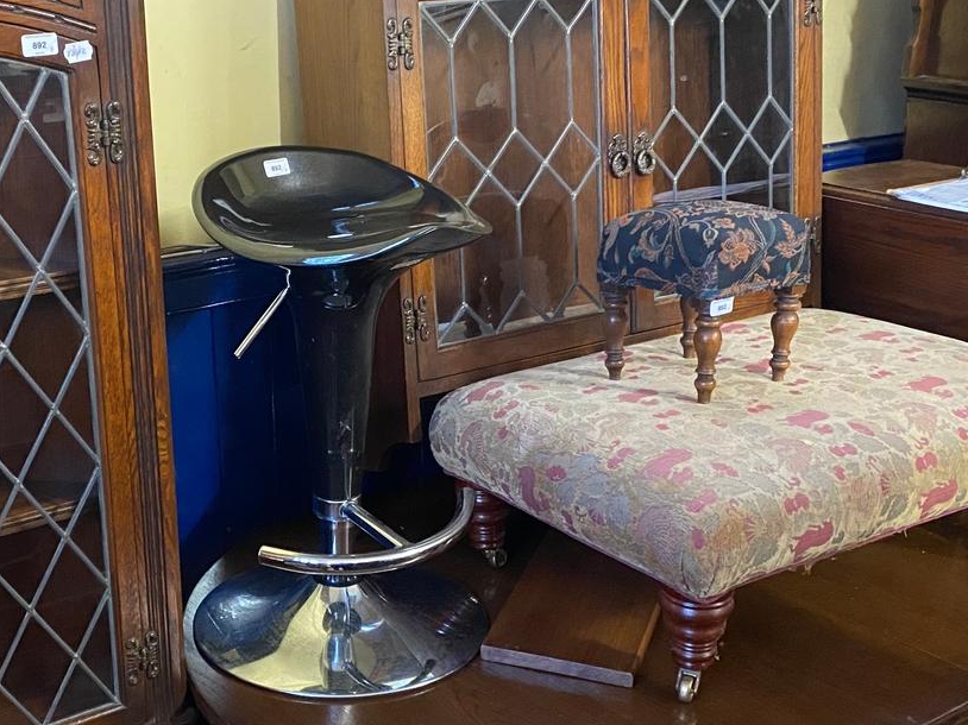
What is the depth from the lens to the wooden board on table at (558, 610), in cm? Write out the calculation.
Edges: (508, 592), (646, 652)
Real span across the view ≈ 18.2 cm
Span in pixels = √((646 − 508)² + (652 − 592)²) = 150 px
Focal length ≈ 1330 px
Distance from the camera = focal length × real span / span in pixels = 1330 × 18.2 / 150 = 161.4 cm
